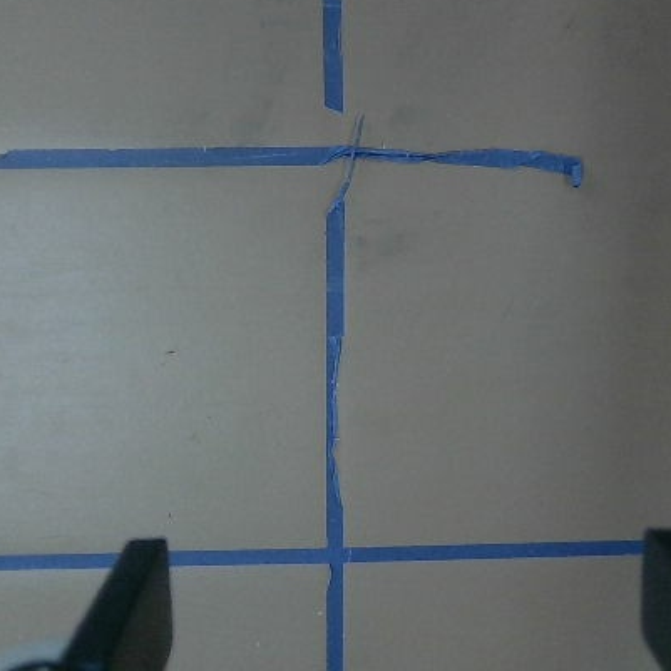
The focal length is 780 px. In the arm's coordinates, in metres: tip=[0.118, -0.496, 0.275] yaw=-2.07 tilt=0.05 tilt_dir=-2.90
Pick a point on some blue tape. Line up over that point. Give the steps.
Blue tape: pixel (337, 84)
Going straight down, the gripper lands at: (350, 304)
Error right in the image ≈ -0.005 m
Error up in the image ≈ 0.119 m
Image right, in the arm's axes = (cos(yaw), sin(yaw)) = (cos(-2.07), sin(-2.07)) = (-0.479, -0.878)
Image up, in the arm's axes = (-sin(yaw), cos(yaw)) = (0.878, -0.479)
Move = error right × image right + error up × image up = -0.005 × (-0.479, -0.878) + 0.119 × (0.878, -0.479) = (0.107, -0.053) m
Target = tip + move = (0.118, -0.496) + (0.107, -0.053) = (0.225, -0.549) m
Distance to move = √(0.107² + (-0.053)²) = 0.119 m
Lined up to begin with (within 0.02 m)? 0.119 ≥ 0.02, so no
